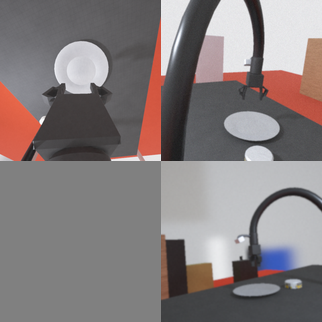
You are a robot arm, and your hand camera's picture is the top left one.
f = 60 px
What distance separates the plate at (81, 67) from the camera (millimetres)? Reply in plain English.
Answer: The plate at (81, 67) appears at a camera distance of 252 millimetres.
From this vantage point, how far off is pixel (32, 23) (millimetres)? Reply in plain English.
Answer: From the lens, pixel (32, 23) is about 199 millimetres away.
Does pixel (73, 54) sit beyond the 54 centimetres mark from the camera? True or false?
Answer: false
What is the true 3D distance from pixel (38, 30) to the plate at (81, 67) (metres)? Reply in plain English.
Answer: Going straight from pixel (38, 30) to the plate at (81, 67) covers 0.209 metres.
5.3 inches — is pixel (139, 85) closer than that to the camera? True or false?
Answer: false
